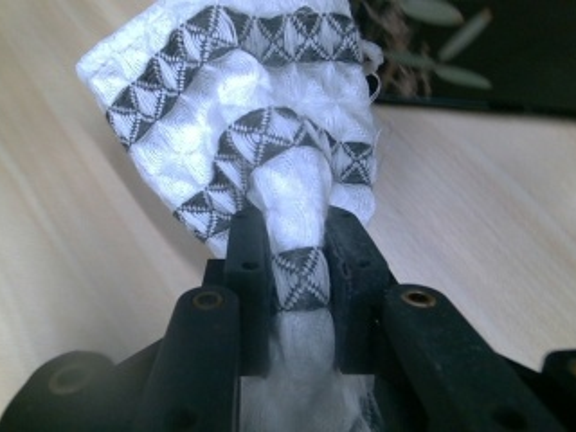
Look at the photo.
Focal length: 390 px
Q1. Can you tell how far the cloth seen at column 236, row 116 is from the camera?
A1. The cloth seen at column 236, row 116 sits about 3.4 in away.

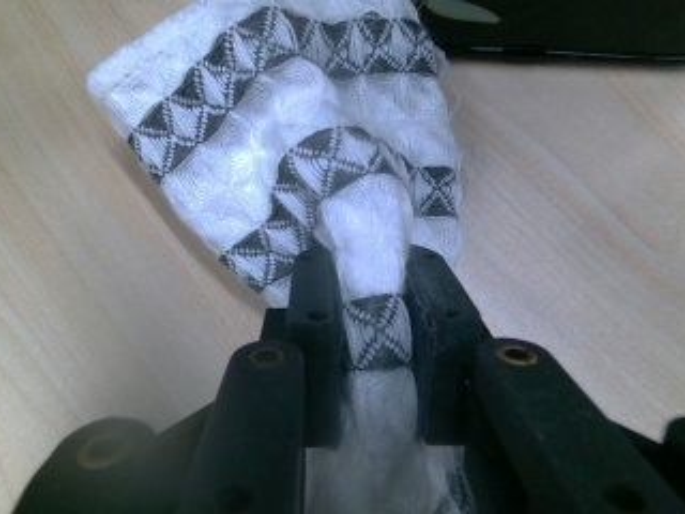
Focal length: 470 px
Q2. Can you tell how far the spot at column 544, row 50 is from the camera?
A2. The spot at column 544, row 50 sits about 5.4 in away.

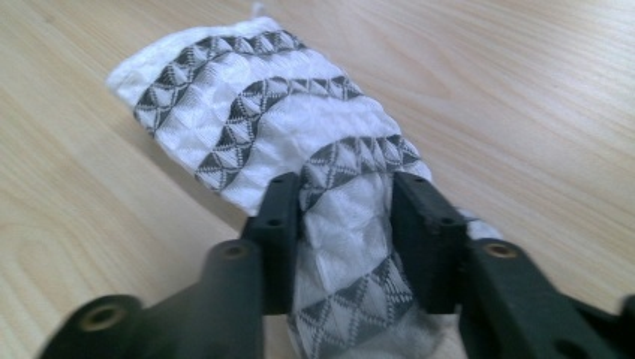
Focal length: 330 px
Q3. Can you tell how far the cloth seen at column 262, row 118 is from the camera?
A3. The cloth seen at column 262, row 118 sits about 3.8 in away.

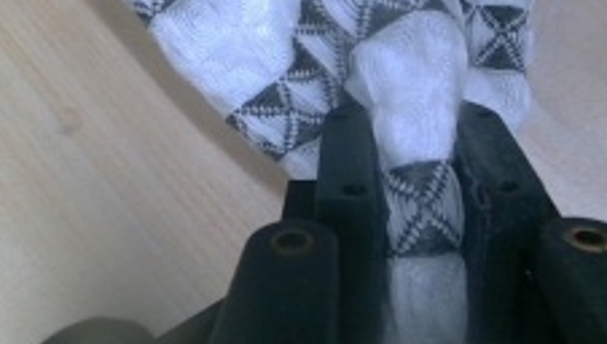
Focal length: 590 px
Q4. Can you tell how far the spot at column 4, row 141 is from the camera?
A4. The spot at column 4, row 141 sits about 5.4 in away.

